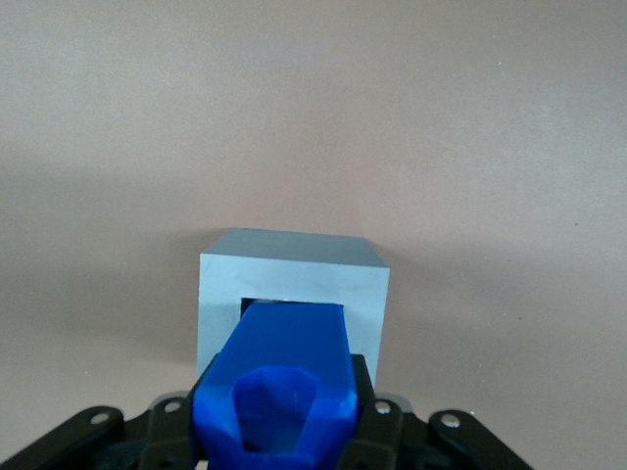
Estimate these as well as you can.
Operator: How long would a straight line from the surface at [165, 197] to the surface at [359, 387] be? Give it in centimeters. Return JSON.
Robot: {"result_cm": 18.6}
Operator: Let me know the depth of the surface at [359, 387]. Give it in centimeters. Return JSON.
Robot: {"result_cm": 11.8}
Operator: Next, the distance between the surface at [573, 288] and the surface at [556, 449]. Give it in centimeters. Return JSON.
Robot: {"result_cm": 13.3}
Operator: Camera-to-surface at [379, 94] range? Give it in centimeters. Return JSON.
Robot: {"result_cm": 24.1}
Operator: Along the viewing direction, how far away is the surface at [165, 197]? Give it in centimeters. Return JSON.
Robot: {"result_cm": 24.7}
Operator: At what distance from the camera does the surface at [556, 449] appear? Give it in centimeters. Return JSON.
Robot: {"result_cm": 29.5}
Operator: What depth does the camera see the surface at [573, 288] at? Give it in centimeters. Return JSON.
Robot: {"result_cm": 27.1}
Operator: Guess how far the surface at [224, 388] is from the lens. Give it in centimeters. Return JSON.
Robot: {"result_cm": 10.5}
